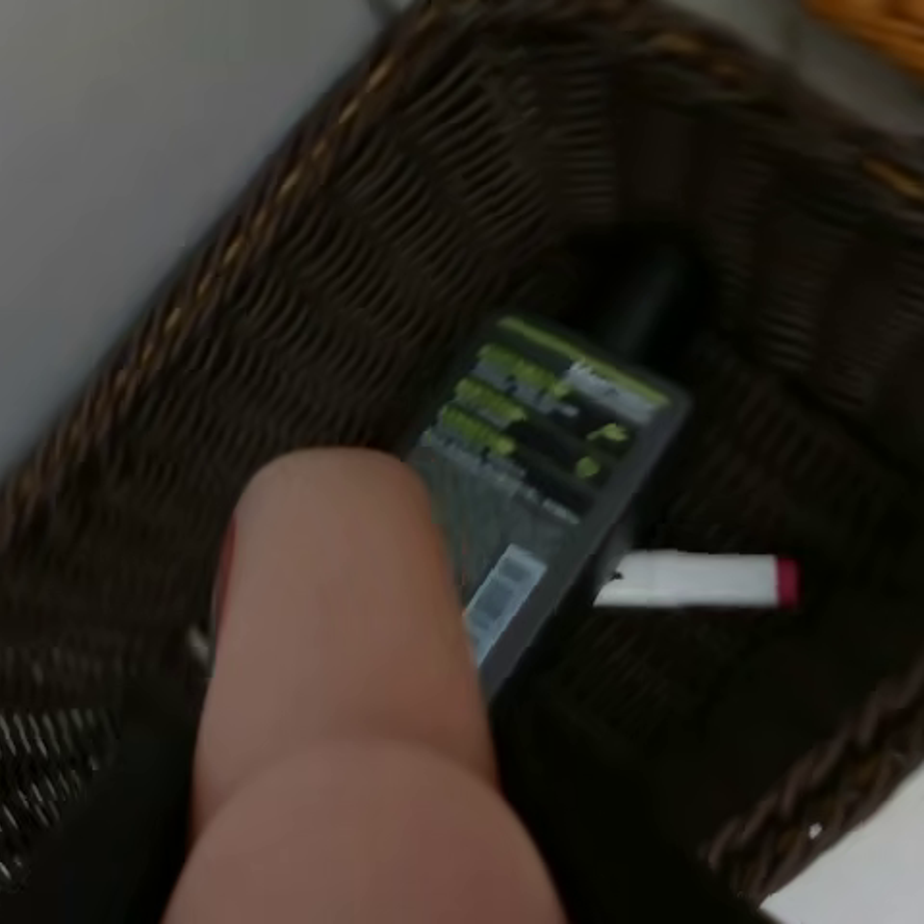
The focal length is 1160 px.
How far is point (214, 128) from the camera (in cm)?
30.7
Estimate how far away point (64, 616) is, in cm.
35.1
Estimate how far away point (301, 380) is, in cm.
33.6
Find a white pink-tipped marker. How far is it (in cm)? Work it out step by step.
Position in the image: (695, 580)
Edges: (609, 580), (797, 580)
Apparent size = 797 - 609 = 188 px
Actual size ≈ 4.8 cm
Distance = focal length · actual size / apparent size = 1160 · 4.8 / 188 = 29.6 cm
